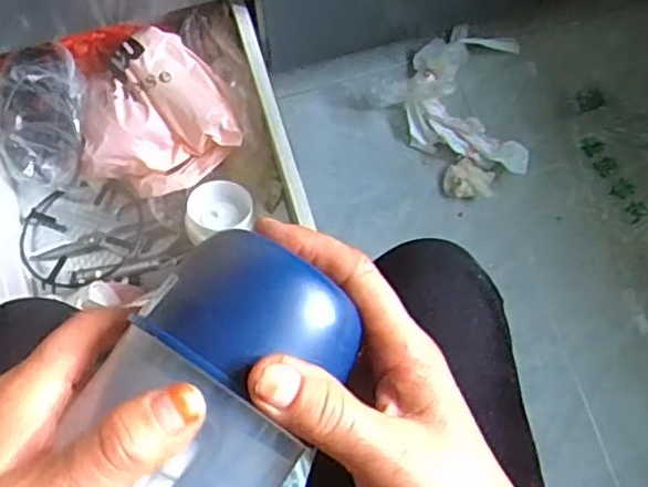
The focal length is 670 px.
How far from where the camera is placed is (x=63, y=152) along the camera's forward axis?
0.88 m

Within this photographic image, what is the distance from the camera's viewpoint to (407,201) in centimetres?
106.6

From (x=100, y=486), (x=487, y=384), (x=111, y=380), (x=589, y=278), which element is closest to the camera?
(x=100, y=486)

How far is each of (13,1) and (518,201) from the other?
81.0cm

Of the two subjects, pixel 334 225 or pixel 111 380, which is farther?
pixel 334 225

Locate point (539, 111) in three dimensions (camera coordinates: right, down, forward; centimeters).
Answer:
(35.7, -22.0, 111.0)

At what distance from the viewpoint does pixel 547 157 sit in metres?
1.08

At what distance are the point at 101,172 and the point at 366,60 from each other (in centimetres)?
50.3

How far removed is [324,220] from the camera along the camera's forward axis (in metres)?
1.04

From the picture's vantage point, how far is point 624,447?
0.94 meters

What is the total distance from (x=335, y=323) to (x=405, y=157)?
843 millimetres

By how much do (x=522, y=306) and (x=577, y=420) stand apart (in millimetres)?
176

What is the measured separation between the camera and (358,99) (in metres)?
1.09

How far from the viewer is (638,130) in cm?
105.2

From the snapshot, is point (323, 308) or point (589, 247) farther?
point (589, 247)

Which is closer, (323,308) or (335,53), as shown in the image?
(323,308)

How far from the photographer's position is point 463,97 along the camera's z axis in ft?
3.60

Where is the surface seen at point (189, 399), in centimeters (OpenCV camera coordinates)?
(-4.5, 5.2, 22.2)

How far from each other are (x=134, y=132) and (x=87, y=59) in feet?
0.48

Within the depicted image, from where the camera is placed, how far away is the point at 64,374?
0.812 feet

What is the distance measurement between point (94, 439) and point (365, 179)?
2.900 feet

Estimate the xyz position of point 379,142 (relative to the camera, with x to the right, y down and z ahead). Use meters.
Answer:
(0.091, -0.164, 1.084)

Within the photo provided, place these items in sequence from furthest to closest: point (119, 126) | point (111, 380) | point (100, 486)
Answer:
1. point (119, 126)
2. point (111, 380)
3. point (100, 486)
